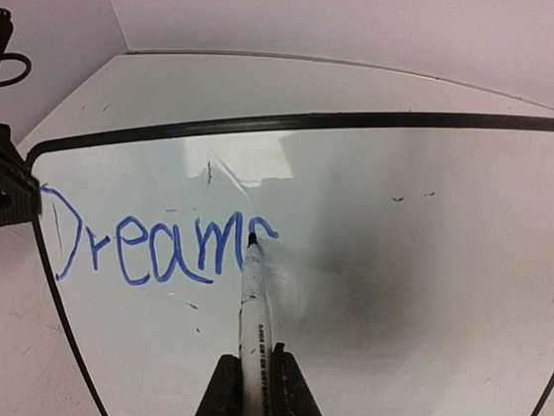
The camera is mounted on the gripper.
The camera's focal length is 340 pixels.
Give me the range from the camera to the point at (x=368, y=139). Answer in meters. Around 0.127 m.
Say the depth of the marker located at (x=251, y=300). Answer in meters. Around 0.112 m.
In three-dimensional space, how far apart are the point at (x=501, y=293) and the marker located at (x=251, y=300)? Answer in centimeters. Around 12.1 cm.
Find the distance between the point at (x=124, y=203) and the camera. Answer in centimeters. Around 14.0 cm.
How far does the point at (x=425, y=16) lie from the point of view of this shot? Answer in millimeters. Around 437 mm.
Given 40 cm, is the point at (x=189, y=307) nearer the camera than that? Yes.
